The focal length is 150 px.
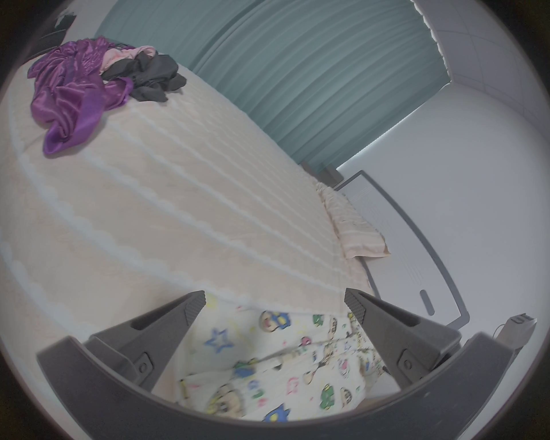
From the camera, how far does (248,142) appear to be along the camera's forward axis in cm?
55.7

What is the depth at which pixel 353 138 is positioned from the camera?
140.2 cm

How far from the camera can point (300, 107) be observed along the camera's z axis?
115.0cm

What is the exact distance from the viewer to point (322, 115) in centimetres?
121.0

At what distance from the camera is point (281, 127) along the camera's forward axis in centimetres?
127.3

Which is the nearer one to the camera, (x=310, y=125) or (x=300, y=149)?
(x=310, y=125)

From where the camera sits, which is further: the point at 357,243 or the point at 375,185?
the point at 375,185

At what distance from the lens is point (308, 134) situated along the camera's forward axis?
4.428 feet

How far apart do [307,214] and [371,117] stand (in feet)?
5.019

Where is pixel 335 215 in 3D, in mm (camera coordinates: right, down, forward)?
(366, -27, 847)

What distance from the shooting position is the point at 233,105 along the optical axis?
0.839 meters

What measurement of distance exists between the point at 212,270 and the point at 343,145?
179.3 cm

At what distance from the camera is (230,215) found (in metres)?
0.243

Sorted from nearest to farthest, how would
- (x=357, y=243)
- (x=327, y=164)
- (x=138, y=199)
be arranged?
(x=138, y=199) < (x=357, y=243) < (x=327, y=164)

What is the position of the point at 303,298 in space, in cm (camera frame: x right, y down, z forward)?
(5.5, 14.9, 25.9)

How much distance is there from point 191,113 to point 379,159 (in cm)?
159.8

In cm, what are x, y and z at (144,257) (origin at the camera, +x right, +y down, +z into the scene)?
(-12.6, 3.6, 11.4)

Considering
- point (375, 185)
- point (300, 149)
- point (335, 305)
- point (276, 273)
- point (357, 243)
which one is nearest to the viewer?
point (276, 273)

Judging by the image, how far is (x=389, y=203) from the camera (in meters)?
0.969

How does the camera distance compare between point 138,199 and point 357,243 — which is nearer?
point 138,199

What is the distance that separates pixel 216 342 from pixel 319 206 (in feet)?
2.690

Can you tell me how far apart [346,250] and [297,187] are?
39.9cm

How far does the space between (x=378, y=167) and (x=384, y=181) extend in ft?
0.655
